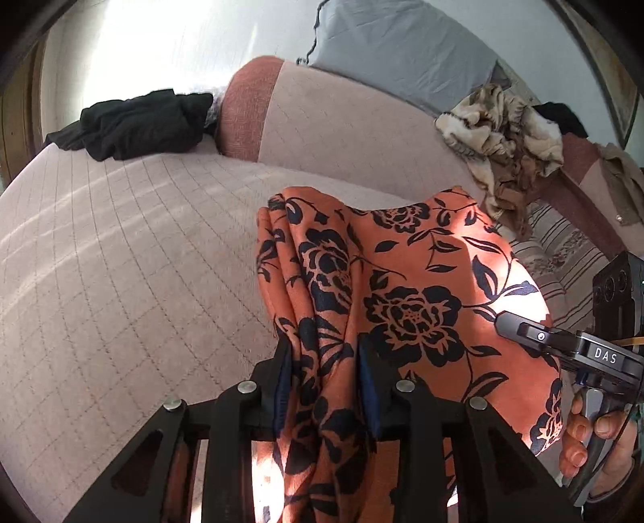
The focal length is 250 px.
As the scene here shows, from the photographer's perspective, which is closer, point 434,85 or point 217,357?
point 217,357

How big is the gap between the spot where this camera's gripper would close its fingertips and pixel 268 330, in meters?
0.102

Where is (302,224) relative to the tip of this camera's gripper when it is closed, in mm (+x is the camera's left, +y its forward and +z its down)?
(11, 13, -66)

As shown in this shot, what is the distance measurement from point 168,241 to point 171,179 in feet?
0.474

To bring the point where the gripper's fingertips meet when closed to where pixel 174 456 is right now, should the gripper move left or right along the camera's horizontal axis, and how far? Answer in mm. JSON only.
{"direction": "left", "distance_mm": 39}

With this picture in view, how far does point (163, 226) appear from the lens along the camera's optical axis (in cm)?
25.4

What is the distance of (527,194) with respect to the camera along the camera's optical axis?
515mm

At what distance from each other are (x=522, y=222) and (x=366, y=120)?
0.495m

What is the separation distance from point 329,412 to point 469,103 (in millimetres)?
816

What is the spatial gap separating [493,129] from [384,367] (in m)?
0.766

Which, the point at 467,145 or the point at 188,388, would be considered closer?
the point at 188,388

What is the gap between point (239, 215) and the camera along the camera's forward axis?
0.313 meters

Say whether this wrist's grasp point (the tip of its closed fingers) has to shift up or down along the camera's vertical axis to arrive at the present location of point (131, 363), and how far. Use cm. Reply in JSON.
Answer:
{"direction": "down", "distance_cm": 3.7}

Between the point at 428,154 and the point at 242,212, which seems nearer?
the point at 242,212

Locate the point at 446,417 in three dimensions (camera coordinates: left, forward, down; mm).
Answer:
(-42, 65, 47)

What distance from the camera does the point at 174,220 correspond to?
26.8 cm

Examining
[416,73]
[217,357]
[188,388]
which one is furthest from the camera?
[416,73]

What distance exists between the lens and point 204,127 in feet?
1.221

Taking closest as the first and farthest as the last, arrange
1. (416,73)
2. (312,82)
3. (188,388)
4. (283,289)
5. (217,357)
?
(283,289)
(188,388)
(217,357)
(312,82)
(416,73)

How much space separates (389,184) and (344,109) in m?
0.199

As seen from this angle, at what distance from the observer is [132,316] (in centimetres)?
17.5

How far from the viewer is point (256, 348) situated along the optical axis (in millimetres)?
204

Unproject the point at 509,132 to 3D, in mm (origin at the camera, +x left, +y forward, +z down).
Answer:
(-601, 516, -463)

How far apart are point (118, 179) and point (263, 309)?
0.325 m

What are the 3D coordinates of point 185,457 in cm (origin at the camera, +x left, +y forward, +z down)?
(4.1, 5.1, 5.4)

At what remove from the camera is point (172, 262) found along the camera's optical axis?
229mm

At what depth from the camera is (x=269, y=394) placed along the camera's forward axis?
0.075m
